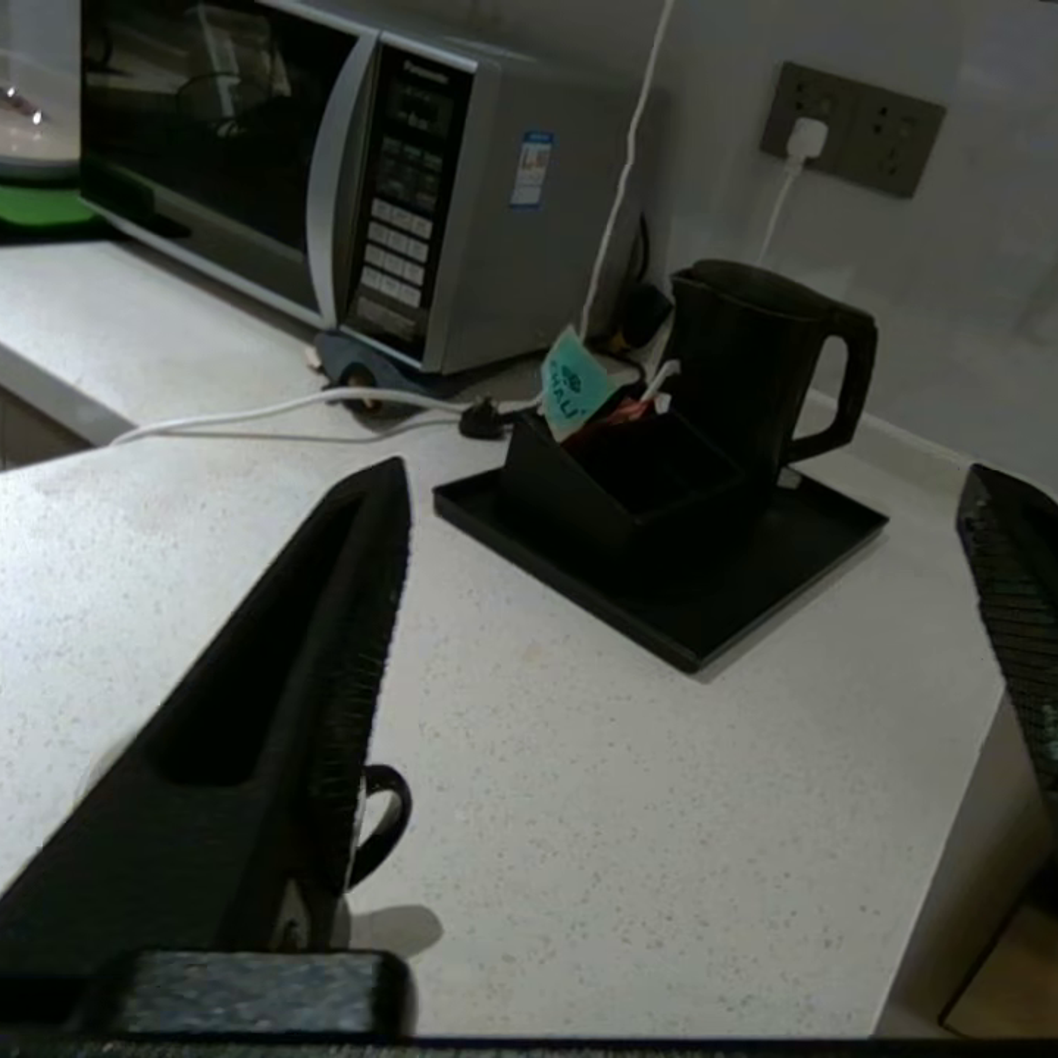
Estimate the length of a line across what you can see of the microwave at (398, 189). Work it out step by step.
True span: about 53.4 cm
Edges: (80, 105), (597, 243)
Span in pixels = sqrt((597 - 80)^2 + (243 - 105)^2) = 535 px
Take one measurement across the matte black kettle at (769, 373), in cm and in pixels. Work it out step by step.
True span: about 18.1 cm
Edges: (664, 356), (867, 390)
Span in pixels = sqrt((867 - 664)^2 + (390 - 356)^2) = 206 px
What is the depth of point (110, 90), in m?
0.929
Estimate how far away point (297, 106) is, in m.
0.821
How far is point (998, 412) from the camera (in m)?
0.978
